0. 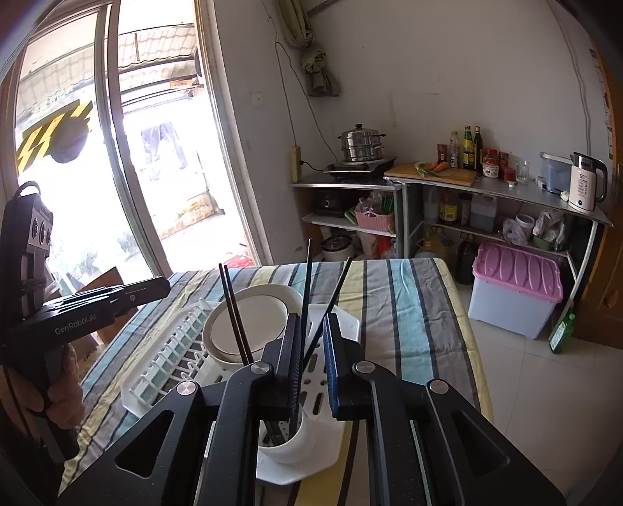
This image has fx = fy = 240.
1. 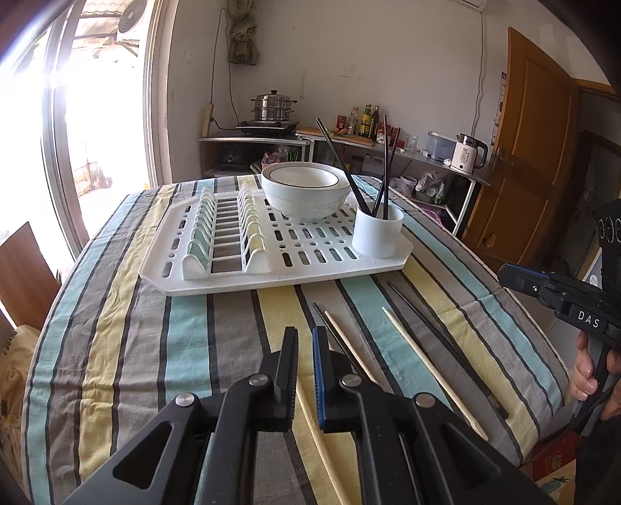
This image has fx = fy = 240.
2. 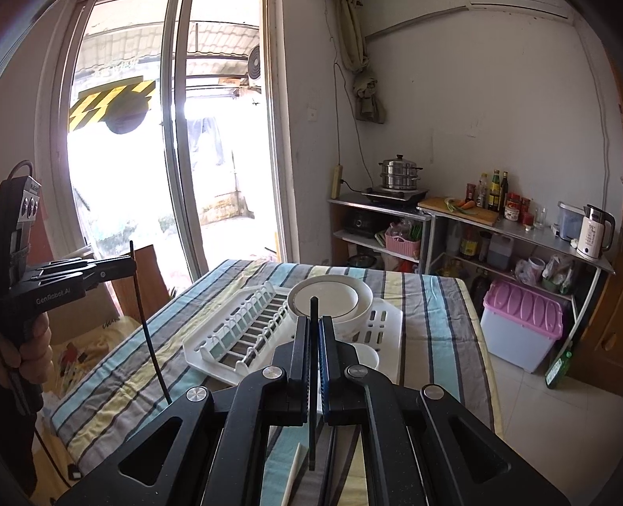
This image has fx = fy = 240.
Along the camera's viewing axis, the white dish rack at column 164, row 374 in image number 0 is 0.321 metres out.
